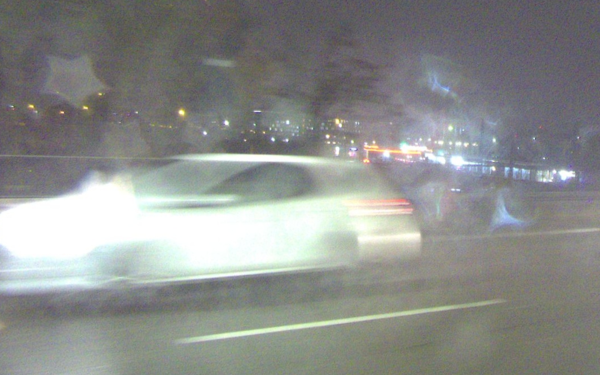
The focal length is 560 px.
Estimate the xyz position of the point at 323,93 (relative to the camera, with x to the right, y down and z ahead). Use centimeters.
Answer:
(76, -286, 1754)

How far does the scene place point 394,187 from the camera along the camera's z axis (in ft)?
21.8

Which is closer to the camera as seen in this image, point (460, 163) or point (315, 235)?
point (315, 235)

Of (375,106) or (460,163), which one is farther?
(375,106)

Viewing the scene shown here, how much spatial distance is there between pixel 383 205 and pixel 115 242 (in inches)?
113

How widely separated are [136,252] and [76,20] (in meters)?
10.1

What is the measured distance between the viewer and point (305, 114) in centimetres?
1727

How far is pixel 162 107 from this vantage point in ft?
42.9

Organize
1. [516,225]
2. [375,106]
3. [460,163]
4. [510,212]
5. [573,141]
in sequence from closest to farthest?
1. [516,225]
2. [510,212]
3. [460,163]
4. [375,106]
5. [573,141]

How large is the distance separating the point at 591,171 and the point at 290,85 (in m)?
9.56

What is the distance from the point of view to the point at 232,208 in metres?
5.98

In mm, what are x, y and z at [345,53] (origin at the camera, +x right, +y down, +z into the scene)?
(1487, -4221, 18064)

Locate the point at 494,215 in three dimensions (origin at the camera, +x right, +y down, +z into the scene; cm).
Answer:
(406, 58, 1122)

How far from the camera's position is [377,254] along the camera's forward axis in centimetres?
645

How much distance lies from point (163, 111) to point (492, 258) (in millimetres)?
8507

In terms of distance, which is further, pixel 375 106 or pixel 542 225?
pixel 375 106

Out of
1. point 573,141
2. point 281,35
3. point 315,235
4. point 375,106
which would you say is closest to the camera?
point 315,235

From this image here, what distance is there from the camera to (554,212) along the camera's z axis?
11.4m

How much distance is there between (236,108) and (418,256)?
13.9ft

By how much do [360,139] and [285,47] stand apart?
3.32 metres

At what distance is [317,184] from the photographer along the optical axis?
635 centimetres

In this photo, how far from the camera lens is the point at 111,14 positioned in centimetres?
1382

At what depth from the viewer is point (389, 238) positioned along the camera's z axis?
21.5 feet
